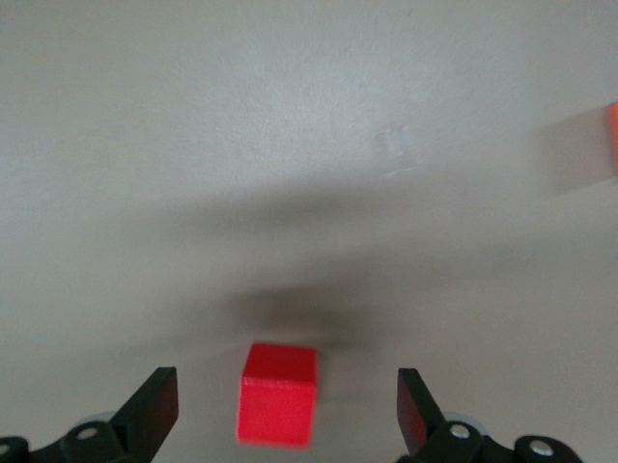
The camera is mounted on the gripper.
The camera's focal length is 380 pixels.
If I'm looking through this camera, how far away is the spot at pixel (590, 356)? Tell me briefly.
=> Estimated at 29.3 cm.
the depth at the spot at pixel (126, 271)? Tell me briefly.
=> Close to 27.5 cm.
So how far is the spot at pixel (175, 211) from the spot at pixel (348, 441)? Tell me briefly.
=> Best guess: 23.0 cm.
